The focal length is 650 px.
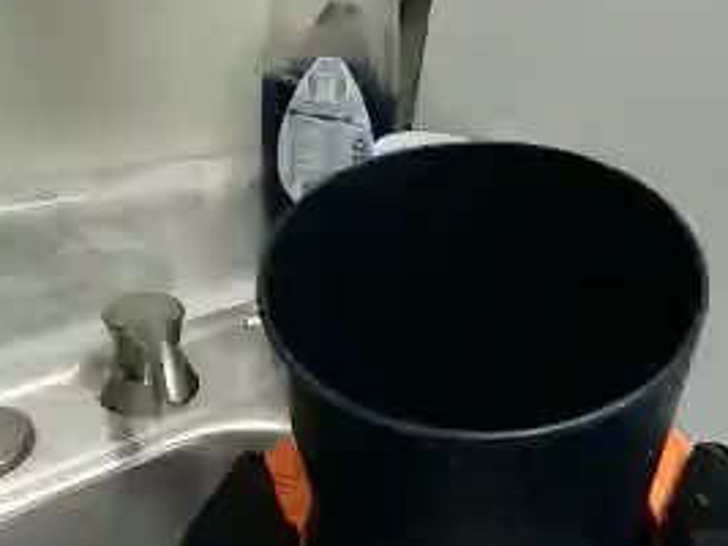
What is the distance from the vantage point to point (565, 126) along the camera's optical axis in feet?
1.273

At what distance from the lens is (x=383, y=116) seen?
0.447 m

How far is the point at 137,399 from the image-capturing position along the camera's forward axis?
40.1cm

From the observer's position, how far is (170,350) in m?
0.395

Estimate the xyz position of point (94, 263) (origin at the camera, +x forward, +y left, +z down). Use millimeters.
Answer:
(452, 169, -5)

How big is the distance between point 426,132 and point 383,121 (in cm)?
5.2

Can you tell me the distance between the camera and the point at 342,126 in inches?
17.20

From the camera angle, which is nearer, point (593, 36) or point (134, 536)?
point (593, 36)

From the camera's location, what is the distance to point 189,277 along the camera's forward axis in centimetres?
49.5

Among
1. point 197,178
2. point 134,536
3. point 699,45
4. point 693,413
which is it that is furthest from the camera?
point 197,178

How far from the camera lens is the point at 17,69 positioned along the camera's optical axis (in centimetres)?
40.2

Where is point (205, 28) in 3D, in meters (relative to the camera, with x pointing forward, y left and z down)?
(0.448, 0.098, -0.156)

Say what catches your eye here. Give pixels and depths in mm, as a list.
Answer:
- labelled bottle [328,118]: 434 mm

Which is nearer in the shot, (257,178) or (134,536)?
(134,536)

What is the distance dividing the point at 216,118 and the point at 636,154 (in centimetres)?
28.8

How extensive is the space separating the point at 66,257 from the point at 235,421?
0.148 metres

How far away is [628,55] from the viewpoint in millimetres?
345

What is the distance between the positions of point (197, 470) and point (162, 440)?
0.028m
